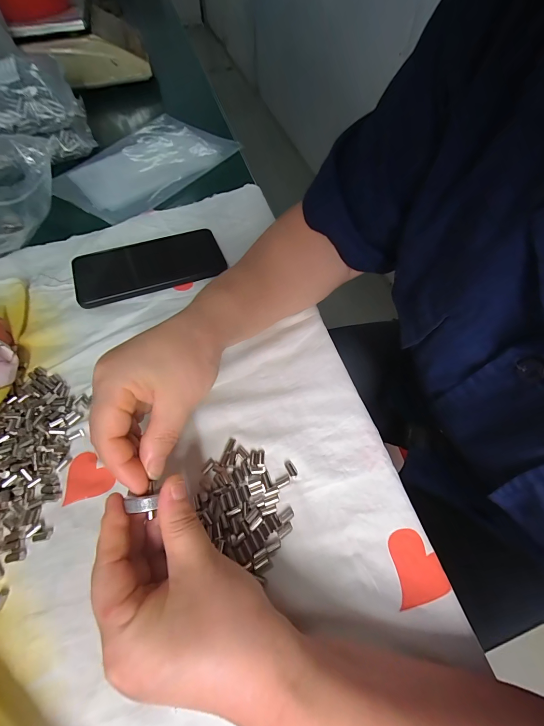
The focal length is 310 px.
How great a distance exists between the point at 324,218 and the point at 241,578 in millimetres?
272

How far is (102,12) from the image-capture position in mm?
682

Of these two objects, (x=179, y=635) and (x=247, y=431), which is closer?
(x=179, y=635)

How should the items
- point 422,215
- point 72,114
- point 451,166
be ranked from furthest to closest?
1. point 72,114
2. point 422,215
3. point 451,166

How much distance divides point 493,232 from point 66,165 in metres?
0.627

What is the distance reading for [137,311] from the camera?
13.05 inches

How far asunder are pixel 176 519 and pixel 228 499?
6.4 cm

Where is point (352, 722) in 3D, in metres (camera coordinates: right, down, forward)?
(0.034, 0.150, 0.127)

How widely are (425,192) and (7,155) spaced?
58.8cm

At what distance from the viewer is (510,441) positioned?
0.187 m

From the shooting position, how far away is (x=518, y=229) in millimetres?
160

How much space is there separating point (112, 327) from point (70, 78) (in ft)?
2.148

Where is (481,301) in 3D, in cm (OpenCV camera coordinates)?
(13.0, -3.8, 19.0)

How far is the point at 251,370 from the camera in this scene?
289 millimetres

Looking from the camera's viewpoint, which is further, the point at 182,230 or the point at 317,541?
the point at 182,230

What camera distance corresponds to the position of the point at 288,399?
27.2cm

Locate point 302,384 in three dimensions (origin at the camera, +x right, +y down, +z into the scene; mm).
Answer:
(28, 19, 281)

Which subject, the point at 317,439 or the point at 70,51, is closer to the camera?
the point at 317,439

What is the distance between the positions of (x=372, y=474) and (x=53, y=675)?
0.774 ft

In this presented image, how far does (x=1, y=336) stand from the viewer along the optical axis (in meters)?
0.293

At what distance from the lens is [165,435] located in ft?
0.615

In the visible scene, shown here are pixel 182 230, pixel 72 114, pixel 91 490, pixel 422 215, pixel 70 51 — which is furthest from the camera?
pixel 70 51

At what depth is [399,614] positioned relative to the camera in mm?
190
